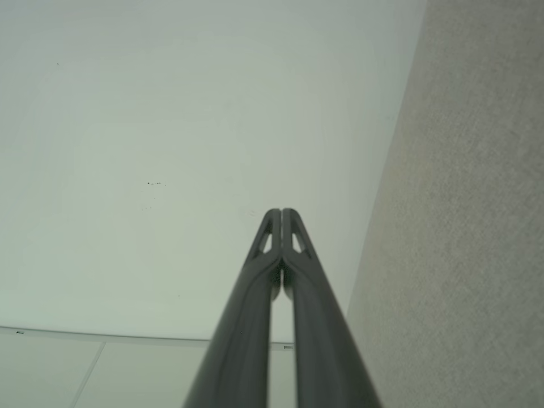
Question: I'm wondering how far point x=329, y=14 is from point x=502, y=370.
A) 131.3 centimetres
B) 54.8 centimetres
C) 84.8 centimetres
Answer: B

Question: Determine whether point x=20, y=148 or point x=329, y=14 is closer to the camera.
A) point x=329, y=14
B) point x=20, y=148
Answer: A

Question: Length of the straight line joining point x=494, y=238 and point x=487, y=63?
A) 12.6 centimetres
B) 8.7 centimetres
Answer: A

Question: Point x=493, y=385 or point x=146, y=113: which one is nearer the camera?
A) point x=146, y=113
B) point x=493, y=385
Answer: B

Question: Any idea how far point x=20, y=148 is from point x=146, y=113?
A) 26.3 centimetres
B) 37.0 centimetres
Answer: B

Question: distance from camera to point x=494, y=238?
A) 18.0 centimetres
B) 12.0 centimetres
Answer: A

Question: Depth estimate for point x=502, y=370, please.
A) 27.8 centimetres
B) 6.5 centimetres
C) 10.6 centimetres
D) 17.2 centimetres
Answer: D

